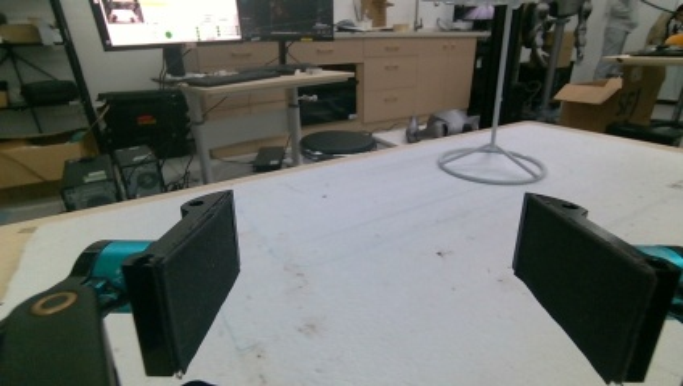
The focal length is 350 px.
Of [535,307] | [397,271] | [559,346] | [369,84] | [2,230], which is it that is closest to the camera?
[559,346]

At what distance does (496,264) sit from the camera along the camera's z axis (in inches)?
10.76

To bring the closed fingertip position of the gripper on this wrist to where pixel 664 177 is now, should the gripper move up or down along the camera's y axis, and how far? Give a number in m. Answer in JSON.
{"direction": "up", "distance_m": 0.026}

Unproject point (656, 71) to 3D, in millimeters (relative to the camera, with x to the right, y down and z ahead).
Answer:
(1766, -684, 1950)

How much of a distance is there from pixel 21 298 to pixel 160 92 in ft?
8.149

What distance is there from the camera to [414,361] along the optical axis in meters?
0.194

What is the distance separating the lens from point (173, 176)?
7.159 feet

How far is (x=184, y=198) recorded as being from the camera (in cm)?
40.2

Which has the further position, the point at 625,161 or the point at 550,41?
the point at 550,41

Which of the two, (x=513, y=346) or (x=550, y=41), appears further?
(x=550, y=41)

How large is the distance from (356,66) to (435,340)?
290.5cm

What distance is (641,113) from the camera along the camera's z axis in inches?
81.51

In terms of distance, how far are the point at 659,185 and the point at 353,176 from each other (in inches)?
14.17

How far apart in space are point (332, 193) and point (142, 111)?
2.441 meters

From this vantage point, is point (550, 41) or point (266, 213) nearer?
point (266, 213)

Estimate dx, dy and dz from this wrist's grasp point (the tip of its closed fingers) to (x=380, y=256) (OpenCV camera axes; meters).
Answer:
(0.023, 0.045, 0.174)

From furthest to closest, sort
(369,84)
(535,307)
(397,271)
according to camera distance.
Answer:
(369,84)
(397,271)
(535,307)

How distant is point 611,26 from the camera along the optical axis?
3071 mm

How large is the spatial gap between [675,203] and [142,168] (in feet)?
5.292

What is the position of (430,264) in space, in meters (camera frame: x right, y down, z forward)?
(0.070, 0.056, 0.275)

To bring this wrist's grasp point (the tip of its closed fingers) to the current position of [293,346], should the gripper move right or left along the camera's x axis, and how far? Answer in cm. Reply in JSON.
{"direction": "left", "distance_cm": 3.8}

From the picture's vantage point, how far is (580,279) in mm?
73

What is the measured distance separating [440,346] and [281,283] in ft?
0.386

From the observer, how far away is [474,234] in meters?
0.316

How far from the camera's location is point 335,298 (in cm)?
24.2

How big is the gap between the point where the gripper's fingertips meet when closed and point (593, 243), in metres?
0.060

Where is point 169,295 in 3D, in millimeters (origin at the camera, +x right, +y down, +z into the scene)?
(-31, 19, 63)
